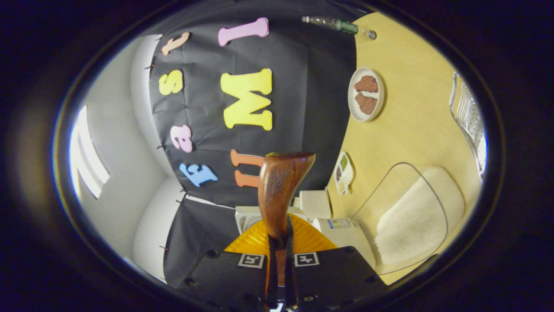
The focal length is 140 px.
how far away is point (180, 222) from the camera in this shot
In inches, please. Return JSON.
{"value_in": 36.4}
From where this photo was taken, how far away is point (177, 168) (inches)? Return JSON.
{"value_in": 39.3}
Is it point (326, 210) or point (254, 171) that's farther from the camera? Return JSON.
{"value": "point (254, 171)"}
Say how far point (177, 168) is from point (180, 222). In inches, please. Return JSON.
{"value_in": 23.0}
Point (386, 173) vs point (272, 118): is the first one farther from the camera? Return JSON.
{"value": false}
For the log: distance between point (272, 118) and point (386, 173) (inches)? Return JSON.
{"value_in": 22.1}
